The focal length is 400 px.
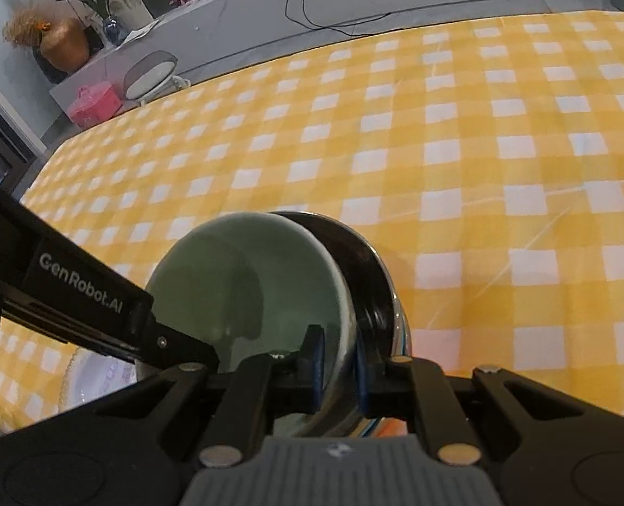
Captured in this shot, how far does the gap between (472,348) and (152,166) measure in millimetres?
435

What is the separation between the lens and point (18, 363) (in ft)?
1.216

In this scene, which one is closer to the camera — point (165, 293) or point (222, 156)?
point (165, 293)

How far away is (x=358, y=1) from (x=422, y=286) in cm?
151.8

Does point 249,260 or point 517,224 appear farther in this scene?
point 517,224

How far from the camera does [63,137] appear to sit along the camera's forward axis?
7.106 ft

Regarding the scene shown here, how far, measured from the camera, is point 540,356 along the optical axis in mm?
192

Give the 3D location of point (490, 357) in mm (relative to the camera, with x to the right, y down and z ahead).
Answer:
(98, 59, 205)

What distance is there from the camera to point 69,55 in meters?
1.863

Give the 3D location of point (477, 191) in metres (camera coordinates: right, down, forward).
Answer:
(0.118, -0.044, 0.272)

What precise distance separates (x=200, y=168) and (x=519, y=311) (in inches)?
13.75

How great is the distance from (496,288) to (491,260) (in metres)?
0.020

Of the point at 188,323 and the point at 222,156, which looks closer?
the point at 188,323

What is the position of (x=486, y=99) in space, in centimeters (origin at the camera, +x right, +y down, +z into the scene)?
(15.7, -13.9, 32.6)

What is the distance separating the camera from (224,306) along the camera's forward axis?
0.171m

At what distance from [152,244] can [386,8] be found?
4.733 feet

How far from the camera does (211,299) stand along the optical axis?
16.9 centimetres

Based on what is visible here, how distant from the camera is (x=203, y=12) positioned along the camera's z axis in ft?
5.010

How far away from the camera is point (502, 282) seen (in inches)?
8.92

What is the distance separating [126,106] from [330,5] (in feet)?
3.881

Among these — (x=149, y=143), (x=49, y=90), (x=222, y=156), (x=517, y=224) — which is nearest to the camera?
(x=517, y=224)

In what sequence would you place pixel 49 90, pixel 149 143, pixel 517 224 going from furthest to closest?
pixel 49 90, pixel 149 143, pixel 517 224

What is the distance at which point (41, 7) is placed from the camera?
5.703 feet
